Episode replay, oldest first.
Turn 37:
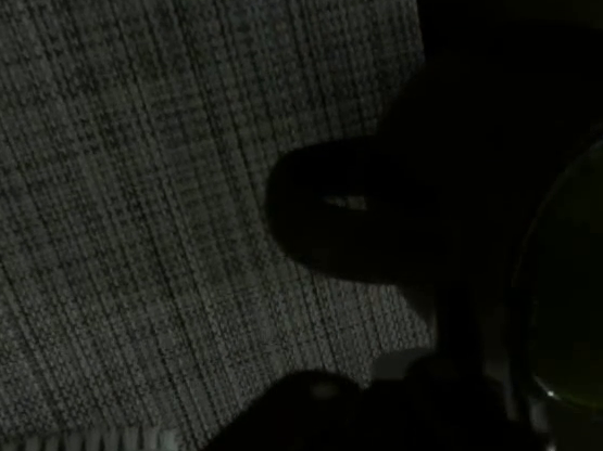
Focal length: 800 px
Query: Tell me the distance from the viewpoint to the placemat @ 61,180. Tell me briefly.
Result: Depth: 10 inches.
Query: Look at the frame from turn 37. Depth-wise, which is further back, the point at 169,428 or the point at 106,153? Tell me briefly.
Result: the point at 169,428
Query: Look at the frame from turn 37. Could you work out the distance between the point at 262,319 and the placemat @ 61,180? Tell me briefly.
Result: roughly 3 inches
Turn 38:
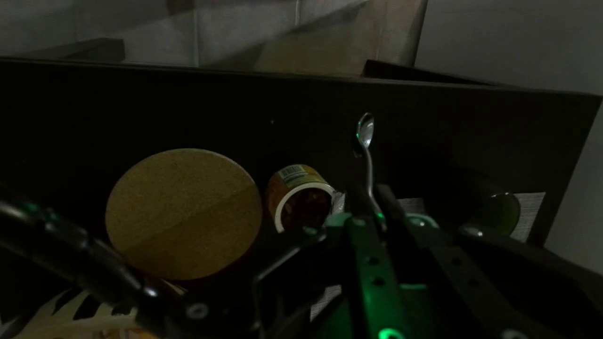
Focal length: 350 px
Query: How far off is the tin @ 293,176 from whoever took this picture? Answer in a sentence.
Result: It's 17 inches away.
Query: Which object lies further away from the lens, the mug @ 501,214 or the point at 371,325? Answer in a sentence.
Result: The farther one is the mug @ 501,214.
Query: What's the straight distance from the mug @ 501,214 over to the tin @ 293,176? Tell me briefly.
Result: About 11 inches apart.
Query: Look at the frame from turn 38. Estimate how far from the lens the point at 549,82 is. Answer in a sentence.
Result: I'd say 31 inches.
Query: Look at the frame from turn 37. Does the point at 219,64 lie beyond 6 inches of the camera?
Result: Yep.
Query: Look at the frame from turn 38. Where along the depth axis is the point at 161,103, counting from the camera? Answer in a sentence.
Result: I'd estimate 15 inches.
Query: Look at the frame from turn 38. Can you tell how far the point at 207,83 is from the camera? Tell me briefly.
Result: About 15 inches from the camera.
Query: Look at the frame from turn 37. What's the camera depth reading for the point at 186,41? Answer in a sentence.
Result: Its depth is about 10 inches.
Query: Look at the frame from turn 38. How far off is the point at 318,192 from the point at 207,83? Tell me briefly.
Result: 7 inches or so.
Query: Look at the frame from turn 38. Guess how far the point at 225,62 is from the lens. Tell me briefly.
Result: Looks like 42 inches.
